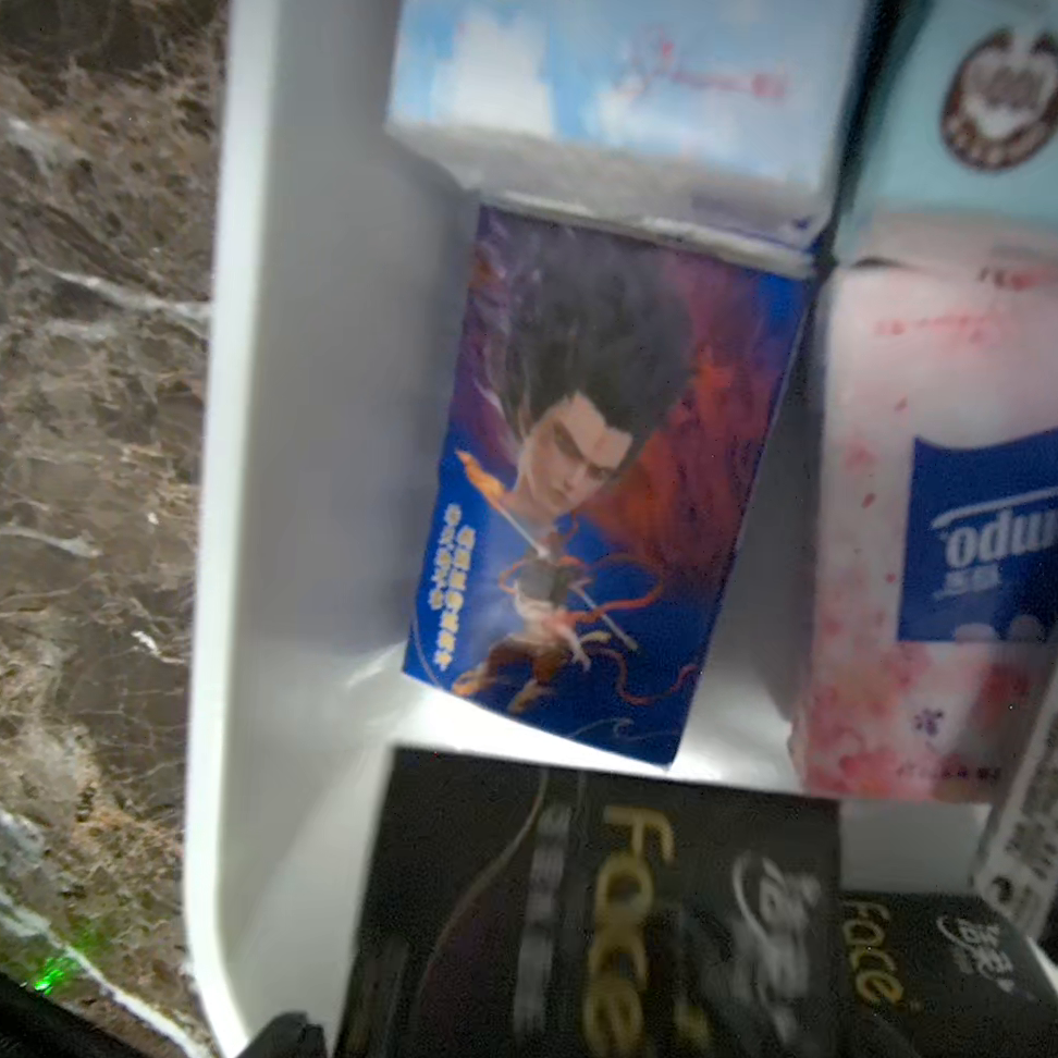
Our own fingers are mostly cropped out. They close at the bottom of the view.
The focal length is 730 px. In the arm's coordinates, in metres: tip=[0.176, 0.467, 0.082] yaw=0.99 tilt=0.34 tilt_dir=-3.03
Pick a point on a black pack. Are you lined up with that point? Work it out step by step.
Black pack: pixel (582, 923)
Going straight down, the gripper lands at: (568, 1038)
Error right in the image ≈ 0.003 m
Error up in the image ≈ 0.022 m
Image right, in the arm's axes = (cos(yaw), sin(yaw)) = (cos(0.99), sin(0.99)) = (0.549, 0.836)
Image up, in the arm's axes = (-sin(yaw), cos(yaw)) = (-0.836, 0.549)
Move = error right × image right + error up × image up = 0.003 × (0.549, 0.836) + 0.022 × (-0.836, 0.549) = (-0.017, 0.015) m
Goal = tip + move = (0.176, 0.467) + (-0.017, 0.015) = (0.159, 0.482) m
Length of the move = √((-0.017)² + 0.015²) = 0.023 m
Lined up (within 0.02 m)? 0.023 ≥ 0.02, so no
